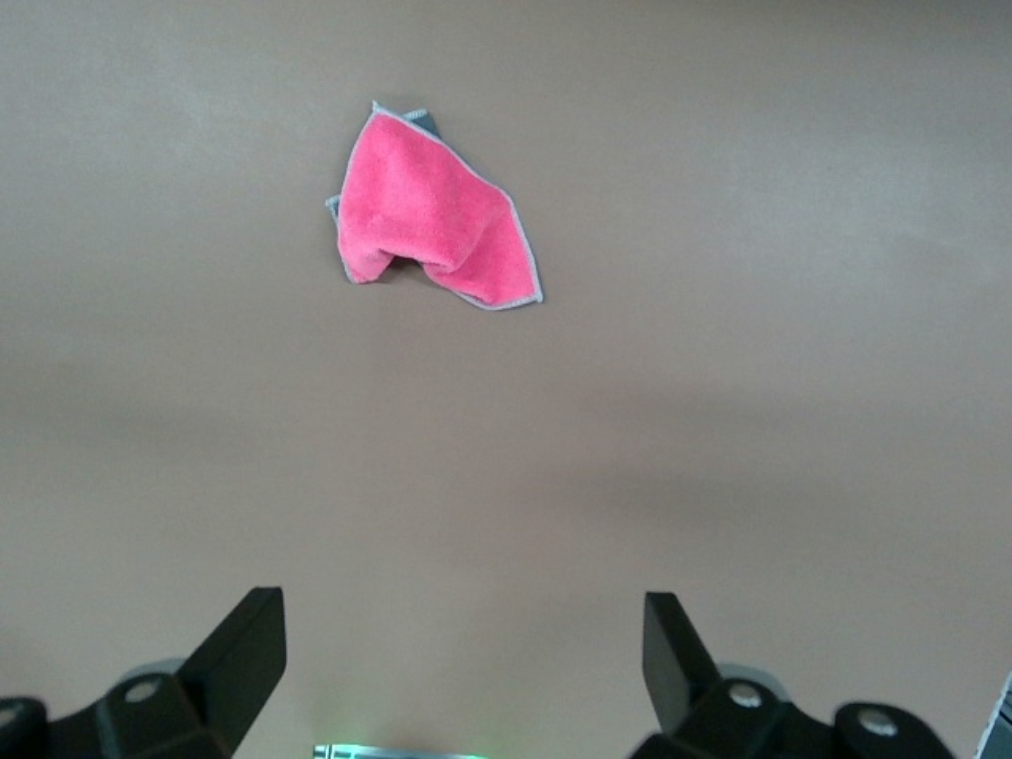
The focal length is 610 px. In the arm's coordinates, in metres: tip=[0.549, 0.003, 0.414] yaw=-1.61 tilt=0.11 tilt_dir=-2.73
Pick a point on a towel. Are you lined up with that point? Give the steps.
Towel: at (413, 201)
Going straight down, the gripper lands at: (471, 350)
Offset right in the picture ≈ -0.043 m
Offset up in the picture ≈ 0.130 m
Picture right, in the arm's axes = (cos(yaw), sin(yaw)) = (cos(-1.61), sin(-1.61)) = (-0.039, -0.999)
Picture up, in the arm's axes = (-sin(yaw), cos(yaw)) = (0.999, -0.039)
Move = offset right × picture right + offset up × picture up = -0.043 × (-0.039, -0.999) + 0.130 × (0.999, -0.039) = (0.132, 0.038) m
Goal = tip + move = (0.549, 0.003) + (0.132, 0.038) = (0.681, 0.041) m
Length of the move = √(0.132² + 0.038²) = 0.137 m
Lined up (within 0.02 m)? 0.137 ≥ 0.02, so no
